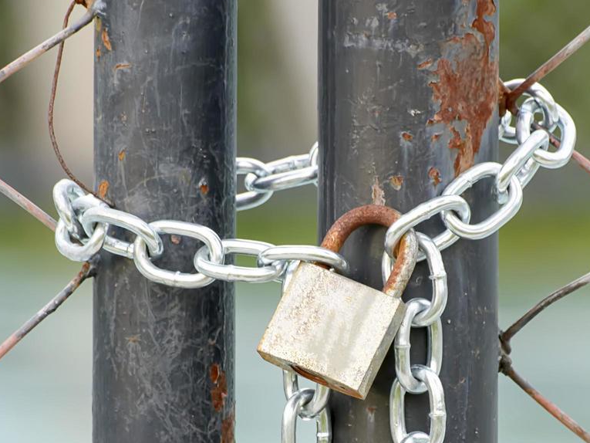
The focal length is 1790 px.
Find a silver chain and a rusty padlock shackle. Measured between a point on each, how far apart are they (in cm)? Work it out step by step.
Silver chain: pixel (417, 310), depth ≈ 49.9 cm
Rusty padlock shackle: pixel (383, 221), depth ≈ 50.8 cm
Gap in the image plane ≈ 2.7 cm
Depth gap = 50.8 - 49.9 = 0.9 cm
Distance = √(gap in the image plane² + depth gap²) = √(2.7² + 0.9²) = 2.8 cm
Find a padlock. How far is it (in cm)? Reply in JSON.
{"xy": [340, 313], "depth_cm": 49.6}
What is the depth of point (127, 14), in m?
0.541
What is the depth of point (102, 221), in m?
0.531
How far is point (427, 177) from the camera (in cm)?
51.3
